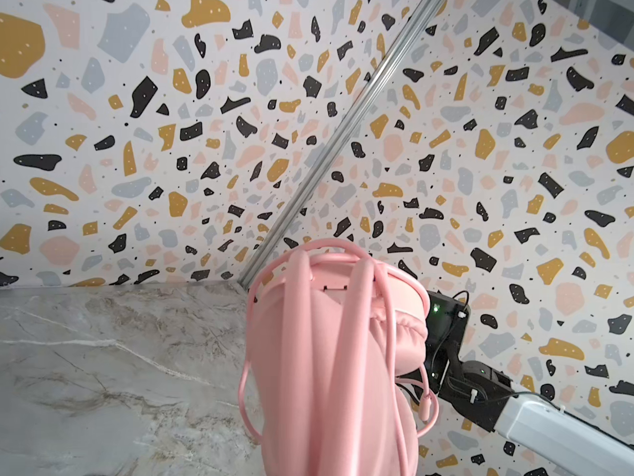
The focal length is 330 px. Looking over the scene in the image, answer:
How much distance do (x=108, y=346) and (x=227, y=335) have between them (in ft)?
0.836

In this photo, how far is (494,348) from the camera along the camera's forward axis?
2.365 ft

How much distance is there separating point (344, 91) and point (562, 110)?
18.22 inches

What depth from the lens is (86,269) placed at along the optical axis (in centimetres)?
62.3

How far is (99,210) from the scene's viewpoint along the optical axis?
574 millimetres

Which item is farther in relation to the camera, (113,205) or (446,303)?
(113,205)

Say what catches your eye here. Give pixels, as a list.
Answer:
- headband (328, 324)

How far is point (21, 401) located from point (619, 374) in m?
1.002

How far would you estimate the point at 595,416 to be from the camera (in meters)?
0.634

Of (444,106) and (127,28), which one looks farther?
(444,106)

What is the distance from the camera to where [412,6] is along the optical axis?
0.812 meters

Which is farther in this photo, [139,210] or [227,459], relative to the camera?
[139,210]

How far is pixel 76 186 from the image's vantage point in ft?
1.723

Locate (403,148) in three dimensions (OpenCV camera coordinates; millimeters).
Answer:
(215, -202, 849)

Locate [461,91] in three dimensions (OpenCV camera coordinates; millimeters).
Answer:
(333, -308, 799)

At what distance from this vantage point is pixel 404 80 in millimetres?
854

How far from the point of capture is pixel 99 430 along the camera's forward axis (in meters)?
0.433

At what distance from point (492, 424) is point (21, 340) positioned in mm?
654
